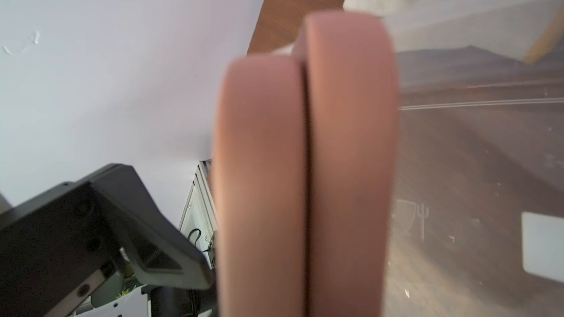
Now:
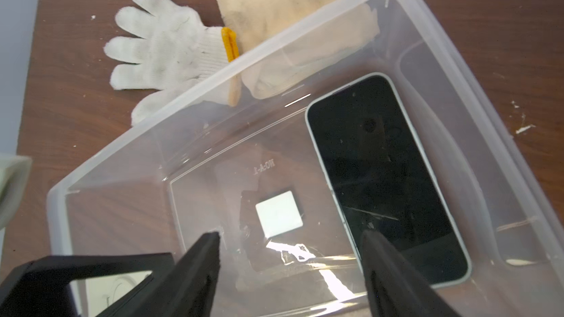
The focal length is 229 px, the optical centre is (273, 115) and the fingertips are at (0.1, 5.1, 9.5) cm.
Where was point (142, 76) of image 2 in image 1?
[384, 2]
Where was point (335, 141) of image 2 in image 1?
out of view
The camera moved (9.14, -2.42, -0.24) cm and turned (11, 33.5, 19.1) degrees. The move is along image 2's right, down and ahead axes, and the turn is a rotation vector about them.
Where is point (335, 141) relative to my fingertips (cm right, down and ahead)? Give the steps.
Match in image 1: out of view, so can't triangulate
Depth ≈ 18.8 cm
Right of the camera = (x − centre x) × depth / focal length = (335 − 273) × 18.8 / 229 = 5.1 cm
Down from the camera = (y − centre y) × depth / focal length = (141 − 115) × 18.8 / 229 = 2.1 cm
Offset = (right, down, depth) − fingertips = (5.1, 2.1, 18.8) − (0.1, 5.1, 9.5) = (5.0, -3.0, 9.3) cm
Between the fingers? no
